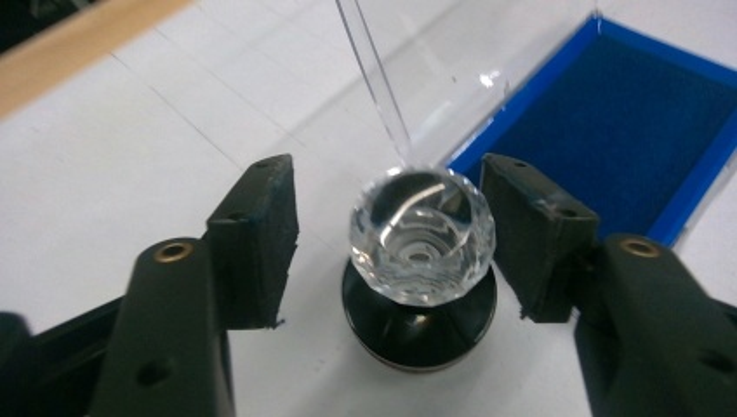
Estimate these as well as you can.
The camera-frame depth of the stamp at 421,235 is 9 centimetres.
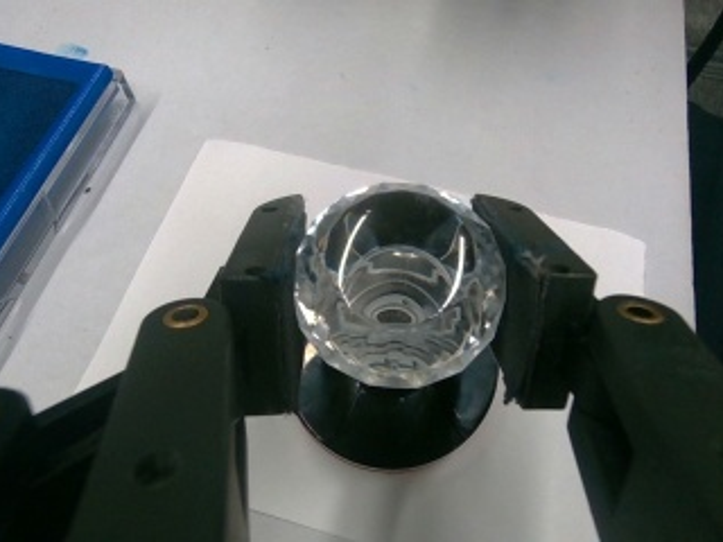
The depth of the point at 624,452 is 7 centimetres.
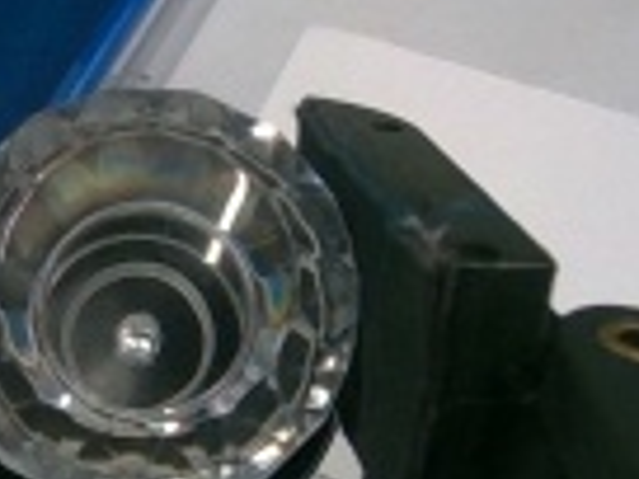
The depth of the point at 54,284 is 9 centimetres.
